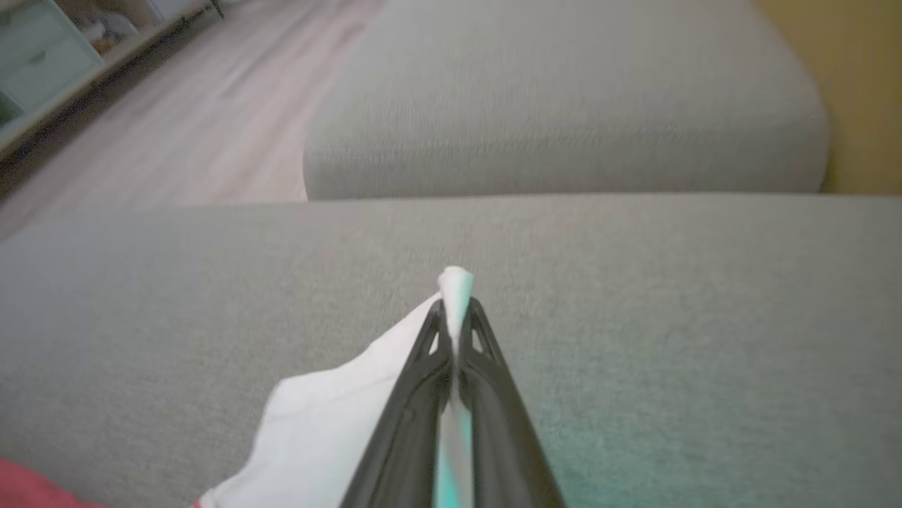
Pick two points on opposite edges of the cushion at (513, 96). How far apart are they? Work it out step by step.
Physical size ≈ 50.0 cm
Endpoints: (326, 100), (817, 92)
Size in pixels = √((817 - 326)² + (100 - 92)²) = 491 px
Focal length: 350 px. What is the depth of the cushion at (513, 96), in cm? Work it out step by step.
Depth = focal length × physical size / size in pixels = 350 × 50.0 / 491 = 35.6 cm
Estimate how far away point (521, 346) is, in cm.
15.7
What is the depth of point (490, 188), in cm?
35.0
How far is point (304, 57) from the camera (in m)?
1.47
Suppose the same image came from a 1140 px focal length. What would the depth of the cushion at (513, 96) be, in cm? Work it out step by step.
Depth = focal length × physical size / size in pixels = 1140 × 50.0 / 491 = 116.1 cm
